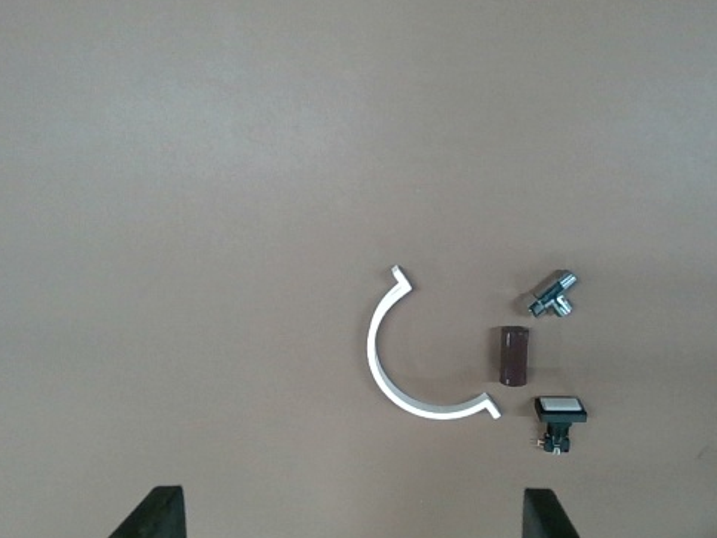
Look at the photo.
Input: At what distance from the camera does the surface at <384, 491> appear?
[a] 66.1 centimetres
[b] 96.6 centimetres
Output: a
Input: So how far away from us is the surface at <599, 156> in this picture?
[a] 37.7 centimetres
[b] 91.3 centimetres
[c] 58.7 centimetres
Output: c
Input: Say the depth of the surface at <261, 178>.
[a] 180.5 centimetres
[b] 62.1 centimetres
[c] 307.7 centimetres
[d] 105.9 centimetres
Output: b
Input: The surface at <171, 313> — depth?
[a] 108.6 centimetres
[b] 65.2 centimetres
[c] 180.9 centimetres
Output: b
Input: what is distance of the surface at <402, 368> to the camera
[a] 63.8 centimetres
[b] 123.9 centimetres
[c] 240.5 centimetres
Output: a
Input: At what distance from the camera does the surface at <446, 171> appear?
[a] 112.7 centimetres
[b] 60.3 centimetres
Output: b
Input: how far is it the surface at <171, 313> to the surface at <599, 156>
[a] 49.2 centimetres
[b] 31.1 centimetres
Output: a
